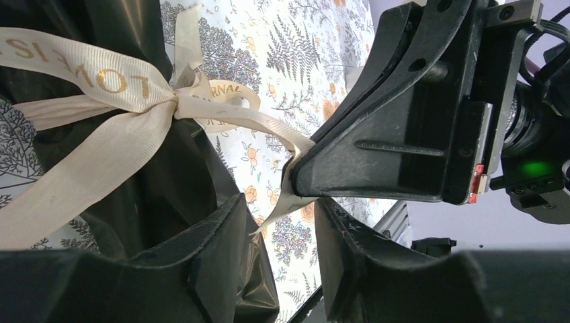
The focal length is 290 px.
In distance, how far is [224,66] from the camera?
11.55 inches

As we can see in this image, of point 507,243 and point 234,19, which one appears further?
point 507,243

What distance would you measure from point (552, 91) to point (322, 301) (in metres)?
0.34

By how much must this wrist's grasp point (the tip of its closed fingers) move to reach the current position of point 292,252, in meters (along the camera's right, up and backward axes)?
(0.010, -0.088, -0.205)

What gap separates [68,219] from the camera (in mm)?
133

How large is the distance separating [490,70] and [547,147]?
115 mm

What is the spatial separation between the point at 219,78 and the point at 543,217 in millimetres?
306

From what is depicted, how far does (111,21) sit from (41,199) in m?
0.09

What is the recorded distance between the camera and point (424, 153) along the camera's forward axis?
13.7 cm

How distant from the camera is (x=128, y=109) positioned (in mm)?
133

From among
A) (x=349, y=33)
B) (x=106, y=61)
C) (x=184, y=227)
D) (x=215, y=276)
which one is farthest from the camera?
(x=349, y=33)

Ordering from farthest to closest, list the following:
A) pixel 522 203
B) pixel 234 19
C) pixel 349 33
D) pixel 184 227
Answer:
pixel 349 33 → pixel 234 19 → pixel 522 203 → pixel 184 227

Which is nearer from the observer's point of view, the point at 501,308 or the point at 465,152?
the point at 501,308

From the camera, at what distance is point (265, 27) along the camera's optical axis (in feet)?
1.18

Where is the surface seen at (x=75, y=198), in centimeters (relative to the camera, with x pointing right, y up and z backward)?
(-9.7, -1.6, -13.1)

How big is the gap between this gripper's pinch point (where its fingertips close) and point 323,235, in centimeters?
4.3

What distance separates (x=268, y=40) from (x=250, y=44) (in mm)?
41

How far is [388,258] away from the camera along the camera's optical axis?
0.07m

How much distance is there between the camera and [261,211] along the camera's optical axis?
0.32 metres

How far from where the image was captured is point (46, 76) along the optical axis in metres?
0.13

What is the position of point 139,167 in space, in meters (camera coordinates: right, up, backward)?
(-0.068, -0.001, -0.132)

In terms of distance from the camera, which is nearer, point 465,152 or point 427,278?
point 427,278

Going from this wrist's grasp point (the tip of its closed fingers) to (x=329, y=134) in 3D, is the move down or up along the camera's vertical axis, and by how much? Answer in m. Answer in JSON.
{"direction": "up", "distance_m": 0.031}

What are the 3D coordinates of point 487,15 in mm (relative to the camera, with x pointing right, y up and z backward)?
(95, 70, -134)

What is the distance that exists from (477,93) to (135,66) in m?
0.17

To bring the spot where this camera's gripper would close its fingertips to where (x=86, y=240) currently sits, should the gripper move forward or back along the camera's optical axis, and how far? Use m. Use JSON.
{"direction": "forward", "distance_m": 0.028}

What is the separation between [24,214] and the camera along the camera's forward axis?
132 mm
